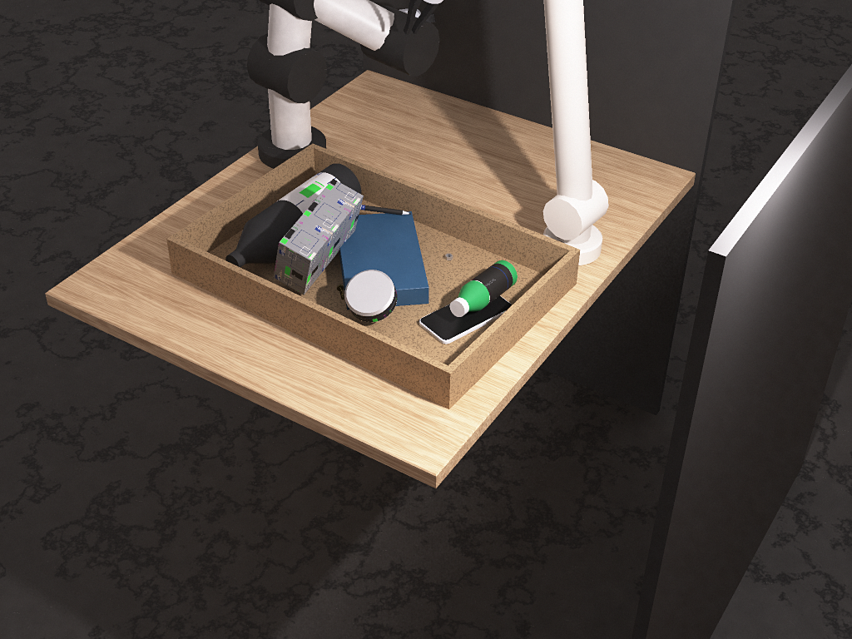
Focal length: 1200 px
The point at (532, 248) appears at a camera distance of 2.13m.
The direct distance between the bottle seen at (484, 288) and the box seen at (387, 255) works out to 0.21m.
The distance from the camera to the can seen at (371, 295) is 2.00m.
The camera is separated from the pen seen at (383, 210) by 2.22m.
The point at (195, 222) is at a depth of 2.14m.
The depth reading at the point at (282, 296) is 1.98m.
